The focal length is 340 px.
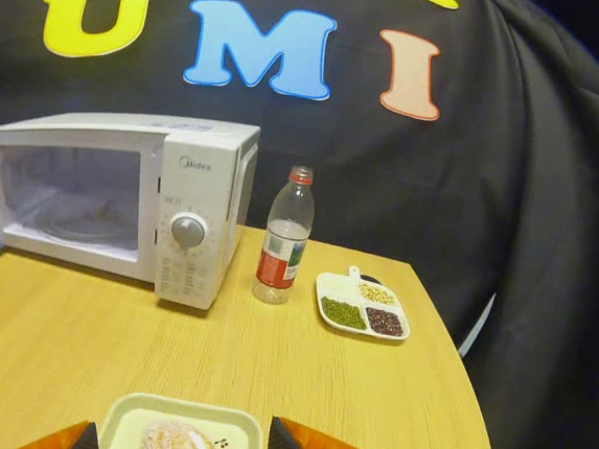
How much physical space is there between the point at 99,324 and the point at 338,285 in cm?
37.1

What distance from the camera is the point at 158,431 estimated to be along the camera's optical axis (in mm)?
196

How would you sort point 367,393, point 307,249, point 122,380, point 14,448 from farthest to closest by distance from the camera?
point 307,249
point 367,393
point 122,380
point 14,448

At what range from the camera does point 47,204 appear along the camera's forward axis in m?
0.472

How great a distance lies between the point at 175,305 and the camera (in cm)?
40.6

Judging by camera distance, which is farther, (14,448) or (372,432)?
(372,432)

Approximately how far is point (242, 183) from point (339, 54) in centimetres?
55.2

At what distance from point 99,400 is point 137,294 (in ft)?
0.633

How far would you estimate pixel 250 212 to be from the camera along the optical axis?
0.811 metres

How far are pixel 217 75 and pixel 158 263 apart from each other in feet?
1.811

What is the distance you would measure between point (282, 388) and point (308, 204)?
0.256 metres

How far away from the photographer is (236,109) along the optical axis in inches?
28.73

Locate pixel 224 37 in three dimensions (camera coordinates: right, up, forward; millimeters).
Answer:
(-119, 505, 662)

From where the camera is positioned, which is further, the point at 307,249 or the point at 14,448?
the point at 307,249

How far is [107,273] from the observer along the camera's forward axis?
0.425m

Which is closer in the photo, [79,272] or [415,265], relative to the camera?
[79,272]

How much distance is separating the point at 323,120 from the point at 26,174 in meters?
0.633

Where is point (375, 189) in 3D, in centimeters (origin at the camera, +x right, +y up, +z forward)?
(19.5, 10.3, 82.7)

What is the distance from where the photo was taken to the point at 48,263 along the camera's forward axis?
1.308ft

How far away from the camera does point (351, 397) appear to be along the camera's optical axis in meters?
0.337

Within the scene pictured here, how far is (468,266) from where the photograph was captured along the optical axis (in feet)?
2.932

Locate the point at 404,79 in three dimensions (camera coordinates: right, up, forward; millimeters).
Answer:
(296, 416, 753)

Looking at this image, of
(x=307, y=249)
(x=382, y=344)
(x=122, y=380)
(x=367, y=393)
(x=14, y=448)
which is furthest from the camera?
(x=307, y=249)
